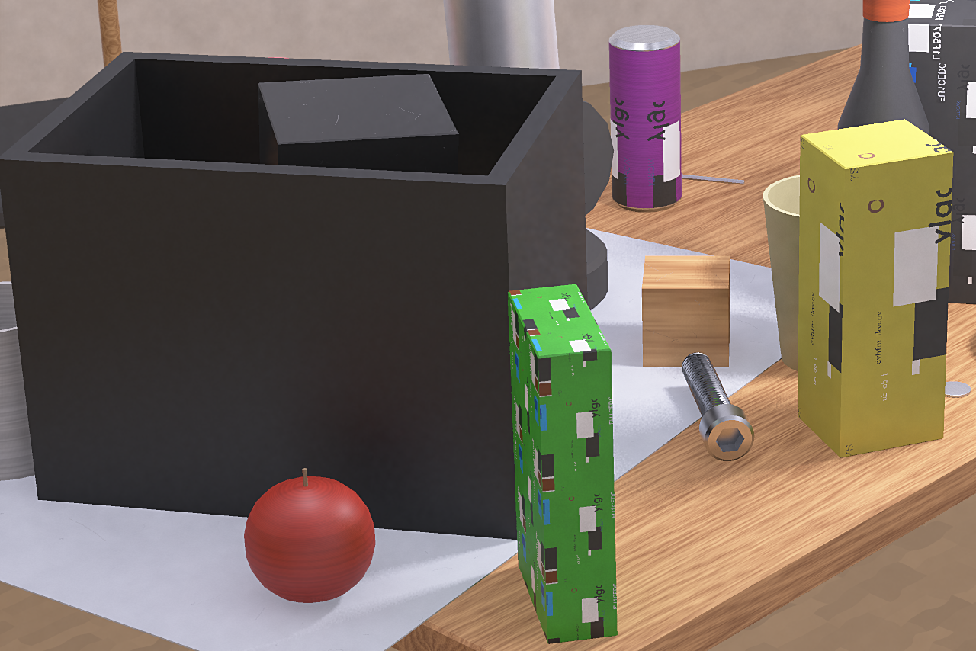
- Estimate the distance between the camera and the box at 563,462. Use metres.
- 1.37 m
- Quick one: depth of the spot at 880,235? Use metres.
- 1.55 m
- Estimate the distance that separates the coin at 956,389 and the bolt at 717,411. Use metres.
- 0.18 m
- What is the depth value of the spot at 883,226? Use metres.
- 1.55 m
- How far off is the coin at 956,389 from whoever took this picture? Use metres.
- 1.68 m
- what is distance between the box at 563,462 and the spot at 93,644
Use metres.
- 2.01 m
- Which of the spot at 212,392 or the spot at 93,644 is the shorter distance from the camera?
- the spot at 212,392
- Depth estimate for the bolt at 717,411, please. Use metres.
- 1.60 m
